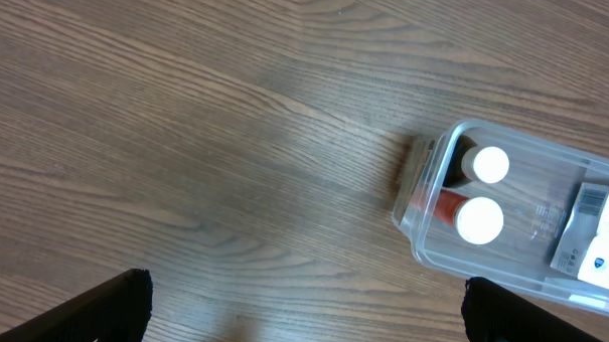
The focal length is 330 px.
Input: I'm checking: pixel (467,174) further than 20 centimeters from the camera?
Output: Yes.
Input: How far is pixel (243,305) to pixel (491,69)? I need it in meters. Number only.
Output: 0.389
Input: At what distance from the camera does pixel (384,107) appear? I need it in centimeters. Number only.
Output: 36.2
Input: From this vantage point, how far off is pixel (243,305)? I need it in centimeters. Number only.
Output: 37.1
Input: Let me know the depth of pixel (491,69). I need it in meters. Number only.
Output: 0.367
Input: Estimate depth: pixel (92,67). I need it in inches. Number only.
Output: 13.3
